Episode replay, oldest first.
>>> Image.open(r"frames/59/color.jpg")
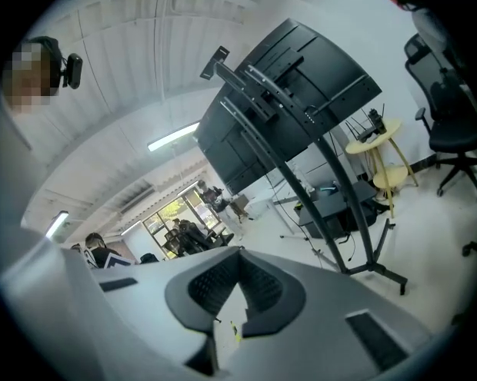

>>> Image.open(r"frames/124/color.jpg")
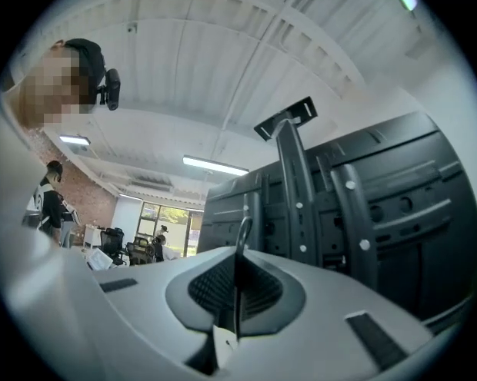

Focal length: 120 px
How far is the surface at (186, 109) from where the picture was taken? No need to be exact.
The camera is separated from the surface at (186, 109) by 1408 millimetres.
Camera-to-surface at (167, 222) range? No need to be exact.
From where the picture was taken, the surface at (167, 222) is about 5260 millimetres away.
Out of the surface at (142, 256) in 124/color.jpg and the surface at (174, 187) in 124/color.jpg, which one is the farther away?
Of the surface at (142, 256) in 124/color.jpg and the surface at (174, 187) in 124/color.jpg, the more remote from the camera is the surface at (174, 187) in 124/color.jpg.
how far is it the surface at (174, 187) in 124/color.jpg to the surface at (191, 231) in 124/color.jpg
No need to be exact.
The surface at (174, 187) in 124/color.jpg and the surface at (191, 231) in 124/color.jpg are 2466 millimetres apart.
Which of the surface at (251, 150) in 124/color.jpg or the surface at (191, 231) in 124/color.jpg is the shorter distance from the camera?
Weighing the surface at (251, 150) in 124/color.jpg against the surface at (191, 231) in 124/color.jpg for camera distance, the nearer is the surface at (251, 150) in 124/color.jpg.
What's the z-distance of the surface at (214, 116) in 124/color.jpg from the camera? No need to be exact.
The camera sees the surface at (214, 116) in 124/color.jpg at a depth of 1551 millimetres.
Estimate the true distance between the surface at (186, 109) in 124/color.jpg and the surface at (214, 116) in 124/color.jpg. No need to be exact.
The 3D distance between the surface at (186, 109) in 124/color.jpg and the surface at (214, 116) in 124/color.jpg comes to 429 millimetres.
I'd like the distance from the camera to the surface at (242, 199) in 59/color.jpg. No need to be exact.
As far as I can tell, the surface at (242, 199) in 59/color.jpg is 4089 millimetres from the camera.
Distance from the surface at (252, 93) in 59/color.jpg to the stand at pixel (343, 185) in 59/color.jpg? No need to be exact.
The 3D distance between the stand at pixel (343, 185) in 59/color.jpg and the surface at (252, 93) in 59/color.jpg comes to 645 millimetres.
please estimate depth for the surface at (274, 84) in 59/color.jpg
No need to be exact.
Along the camera's viewing axis, the surface at (274, 84) in 59/color.jpg is 405 millimetres out.
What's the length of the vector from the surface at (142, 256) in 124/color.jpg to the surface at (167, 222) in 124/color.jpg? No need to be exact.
Between the surface at (142, 256) in 124/color.jpg and the surface at (167, 222) in 124/color.jpg, the distance is 4136 millimetres.
